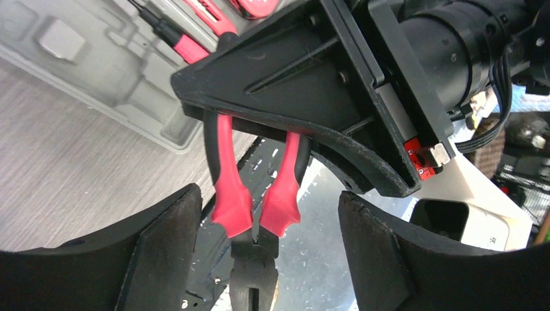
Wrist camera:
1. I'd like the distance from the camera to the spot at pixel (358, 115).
Its depth is about 0.131 m.
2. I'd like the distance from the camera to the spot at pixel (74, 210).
Its depth is about 0.287 m.
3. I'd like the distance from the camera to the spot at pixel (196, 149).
Its depth is about 0.351 m.
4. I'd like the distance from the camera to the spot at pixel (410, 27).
Its depth is about 0.141 m.
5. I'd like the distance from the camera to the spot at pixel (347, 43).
Its depth is about 0.119 m.
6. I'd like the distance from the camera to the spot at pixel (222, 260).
Its depth is about 0.404 m.
